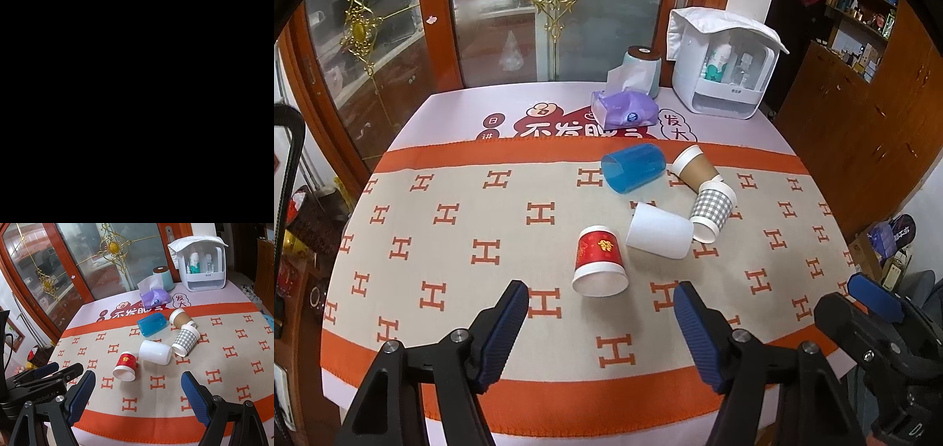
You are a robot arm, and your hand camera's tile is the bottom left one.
Which is nearer to the camera, would you say: the blue plastic cup @ <151, 324> or the red paper cup @ <125, 367>?
Answer:
Of the two, the blue plastic cup @ <151, 324> and the red paper cup @ <125, 367>, the one nearest the camera is the red paper cup.
Could you check which is nearer to the camera, the grey checked cup @ <186, 341> or the purple tissue pack @ <154, 299>?
Answer:
Checking the grey checked cup @ <186, 341> against the purple tissue pack @ <154, 299>, the one with less depth is the grey checked cup.
Give me the depth of the white cup @ <155, 352>. I need it in centimetres.
Answer:
The distance between the lens and the white cup @ <155, 352> is 37.6 centimetres.
i need the depth for the white organiser box @ <204, 266>
I need it in centimetres.
Answer:
The distance from the camera to the white organiser box @ <204, 266> is 53.0 centimetres.
Depth to the surface at <198, 413>, please. I need it in centimetres.
Answer:
The camera sees the surface at <198, 413> at a depth of 7.2 centimetres.
If you measured from the camera, how much farther would the surface at <56, 277> be than the surface at <225, 352> in centimetres?
Answer:
The surface at <56, 277> sits deeper in the scene than the surface at <225, 352>, by 50.5 centimetres.
